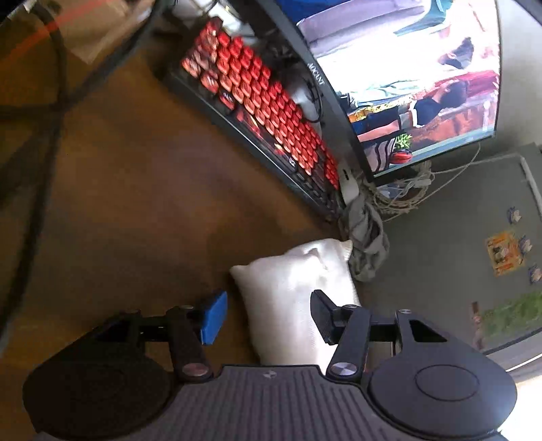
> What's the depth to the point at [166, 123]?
around 6.6 in
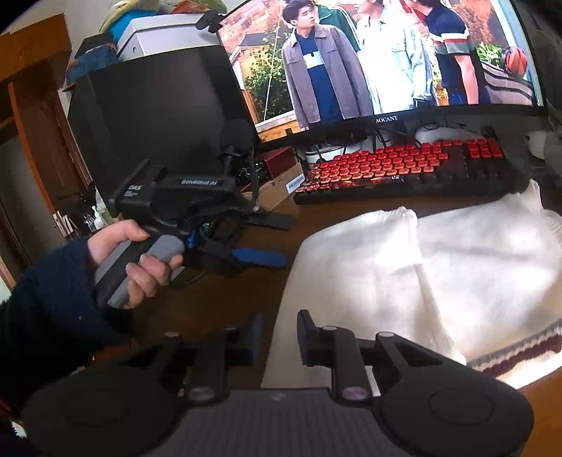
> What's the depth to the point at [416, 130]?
around 14.8 in
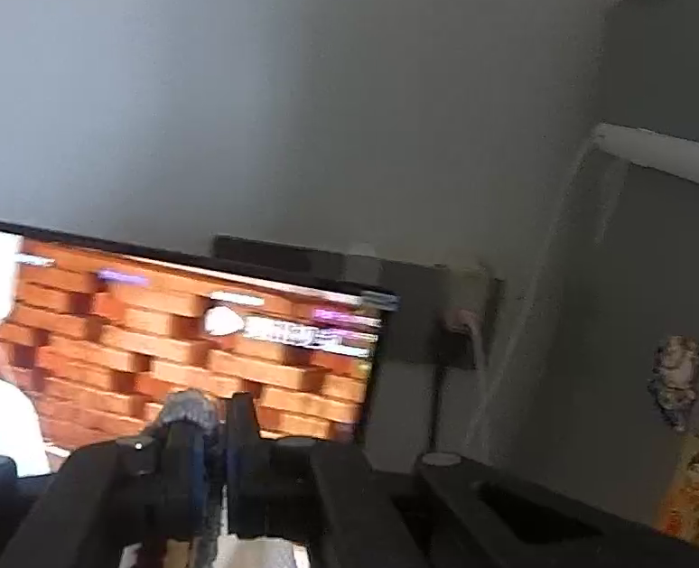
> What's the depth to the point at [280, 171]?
around 22.1 in
